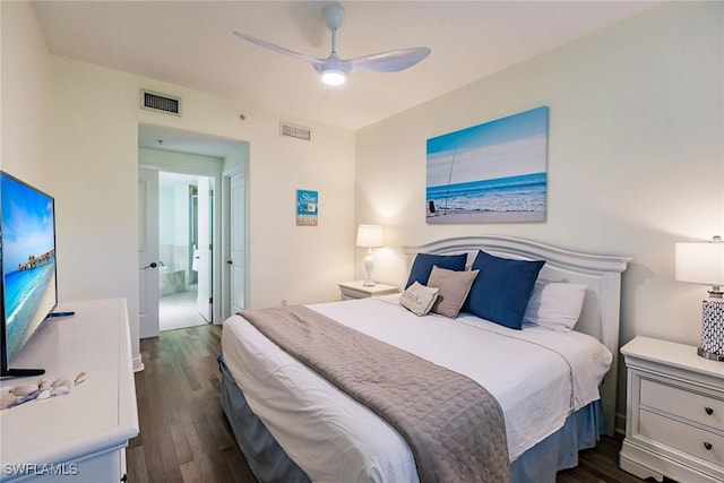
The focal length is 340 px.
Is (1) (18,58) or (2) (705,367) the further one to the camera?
(1) (18,58)

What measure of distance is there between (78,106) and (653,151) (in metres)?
4.44

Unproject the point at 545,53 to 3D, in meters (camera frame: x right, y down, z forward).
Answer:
(1.46, -1.49, 2.67)

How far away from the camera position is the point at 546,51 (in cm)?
265

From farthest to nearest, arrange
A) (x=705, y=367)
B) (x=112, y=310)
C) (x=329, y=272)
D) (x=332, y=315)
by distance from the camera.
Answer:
(x=329, y=272), (x=332, y=315), (x=112, y=310), (x=705, y=367)

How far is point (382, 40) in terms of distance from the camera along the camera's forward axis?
2.50 m

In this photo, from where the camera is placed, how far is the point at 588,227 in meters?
2.46

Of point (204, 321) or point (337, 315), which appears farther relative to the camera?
point (204, 321)

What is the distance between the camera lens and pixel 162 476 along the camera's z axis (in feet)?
5.97

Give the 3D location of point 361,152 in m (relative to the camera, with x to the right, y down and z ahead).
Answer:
(-0.01, -1.23, 4.61)

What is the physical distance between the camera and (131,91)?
3.13 metres

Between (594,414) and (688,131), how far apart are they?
1.82m

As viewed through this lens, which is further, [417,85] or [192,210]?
[192,210]

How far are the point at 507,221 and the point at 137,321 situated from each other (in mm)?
3554

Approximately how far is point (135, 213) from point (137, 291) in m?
0.75

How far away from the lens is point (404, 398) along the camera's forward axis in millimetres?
1291

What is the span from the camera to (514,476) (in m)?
1.52

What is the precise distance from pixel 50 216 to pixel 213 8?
1597 millimetres

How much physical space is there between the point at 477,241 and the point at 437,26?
1.73m

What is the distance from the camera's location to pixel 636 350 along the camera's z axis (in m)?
1.92

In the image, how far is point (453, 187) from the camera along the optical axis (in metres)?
3.36

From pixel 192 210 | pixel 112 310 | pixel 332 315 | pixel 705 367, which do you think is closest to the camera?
pixel 705 367

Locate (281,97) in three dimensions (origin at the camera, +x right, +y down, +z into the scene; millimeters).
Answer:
(-866, -1538, 3598)
